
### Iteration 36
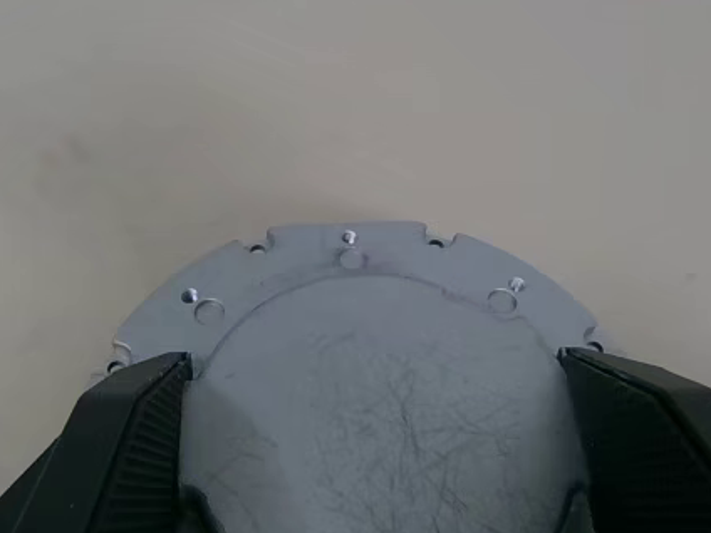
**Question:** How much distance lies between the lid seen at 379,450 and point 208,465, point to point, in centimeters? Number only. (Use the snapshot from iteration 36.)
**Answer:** 2.3


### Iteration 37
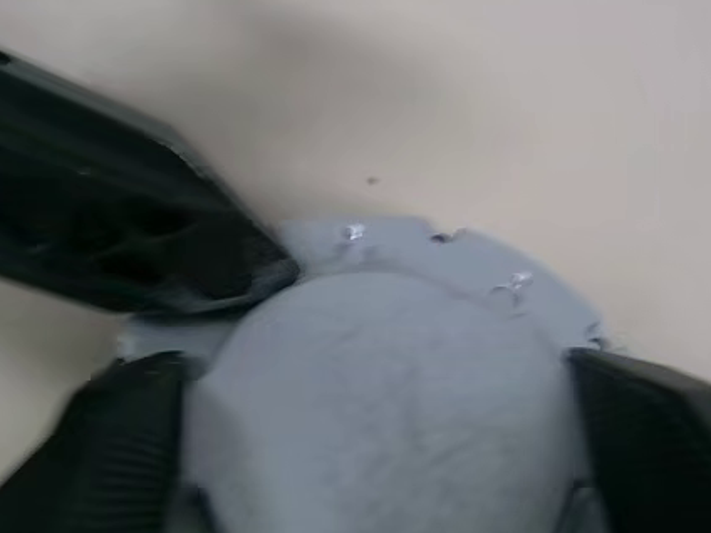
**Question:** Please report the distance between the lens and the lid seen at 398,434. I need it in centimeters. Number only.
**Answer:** 8.9

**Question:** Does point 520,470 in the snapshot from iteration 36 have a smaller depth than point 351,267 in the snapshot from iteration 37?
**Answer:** Yes.

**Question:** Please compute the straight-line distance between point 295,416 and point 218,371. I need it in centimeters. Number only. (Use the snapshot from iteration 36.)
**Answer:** 1.3

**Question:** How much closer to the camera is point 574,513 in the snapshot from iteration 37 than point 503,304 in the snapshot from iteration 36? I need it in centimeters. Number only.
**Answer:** 2.1

